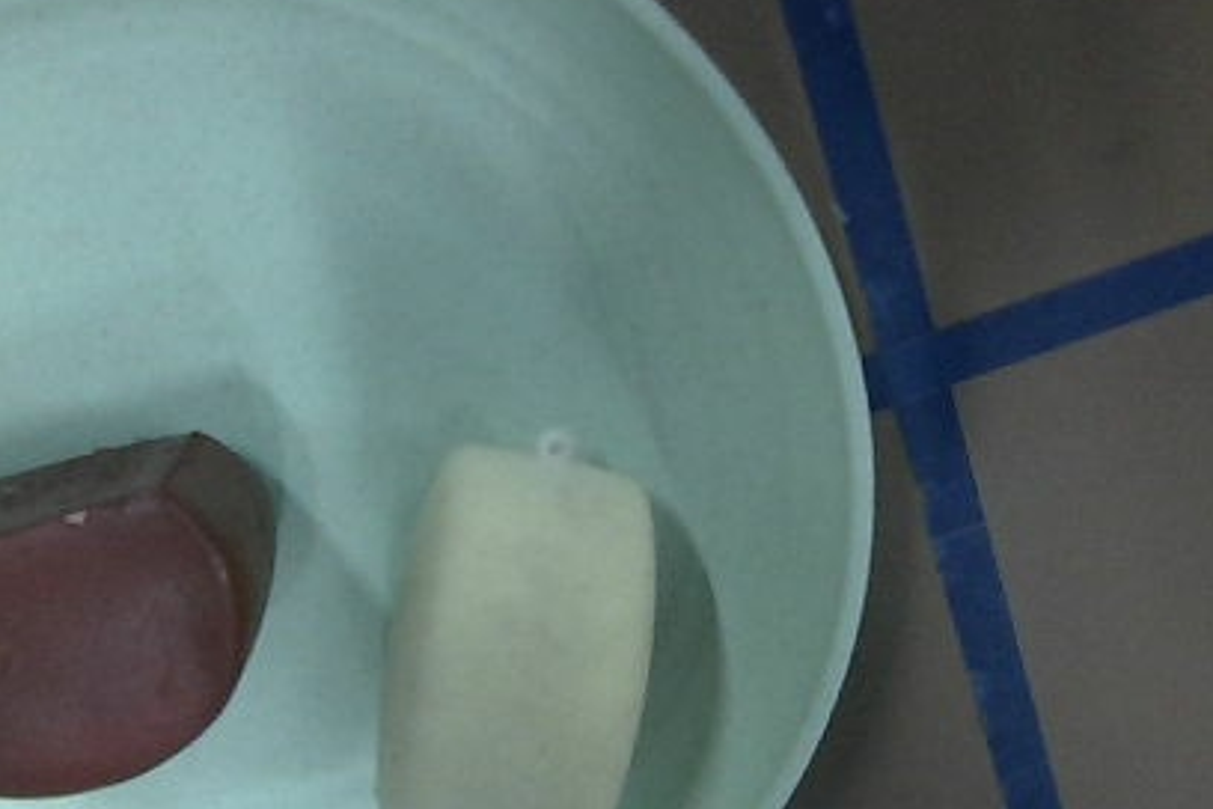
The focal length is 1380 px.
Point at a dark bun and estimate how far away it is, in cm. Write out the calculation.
Location: (25, 649)
Opposite edges: (6, 479), (92, 789)
Size in pixels = √((92 - 6)² + (789 - 479)²) = 322 px
True size ≈ 4.7 cm
Distance from the camera = focal length × true size / size in pixels = 1380 × 4.7 / 322 = 20.1 cm
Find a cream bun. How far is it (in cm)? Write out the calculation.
Location: (527, 649)
Opposite edges: (394, 630), (646, 672)
Size in pixels = √((646 - 394)² + (672 - 630)²) = 255 px
True size ≈ 3.9 cm
Distance from the camera = focal length × true size / size in pixels = 1380 × 3.9 / 255 = 21.1 cm
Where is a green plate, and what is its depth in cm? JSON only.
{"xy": [251, 31], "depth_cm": 19.6}
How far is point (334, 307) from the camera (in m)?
0.211
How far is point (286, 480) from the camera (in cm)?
21.8
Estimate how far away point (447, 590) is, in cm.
21.0
